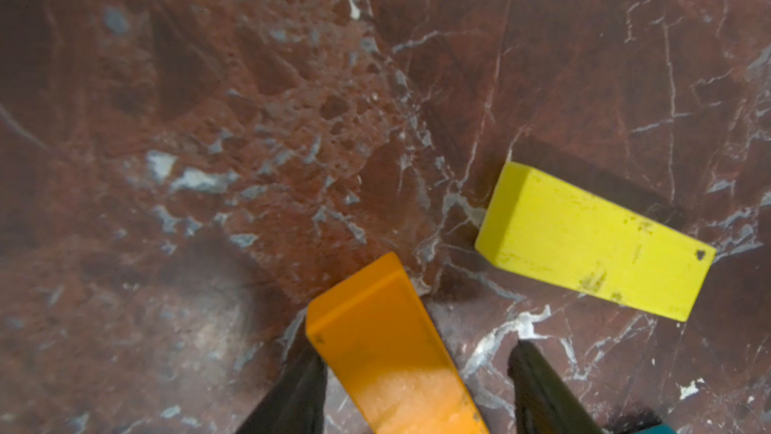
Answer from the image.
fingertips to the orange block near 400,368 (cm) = 1.1
